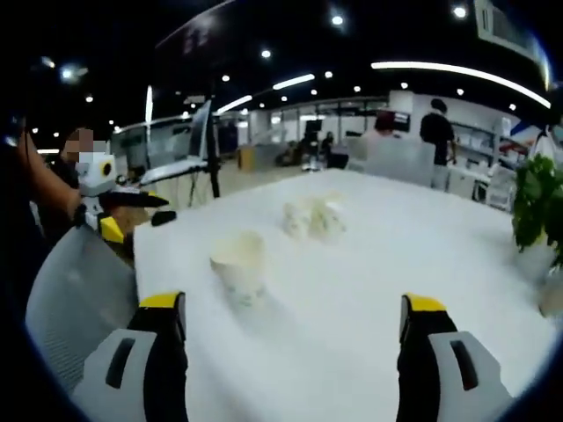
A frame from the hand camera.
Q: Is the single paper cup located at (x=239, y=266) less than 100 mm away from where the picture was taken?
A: no
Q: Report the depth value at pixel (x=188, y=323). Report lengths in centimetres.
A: 20.2 cm
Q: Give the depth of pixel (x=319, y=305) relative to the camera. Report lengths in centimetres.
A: 24.2 cm
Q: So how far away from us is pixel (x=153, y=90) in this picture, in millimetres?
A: 2916 mm
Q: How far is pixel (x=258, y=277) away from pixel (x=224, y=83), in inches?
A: 211.4 in
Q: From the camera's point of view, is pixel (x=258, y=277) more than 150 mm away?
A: yes
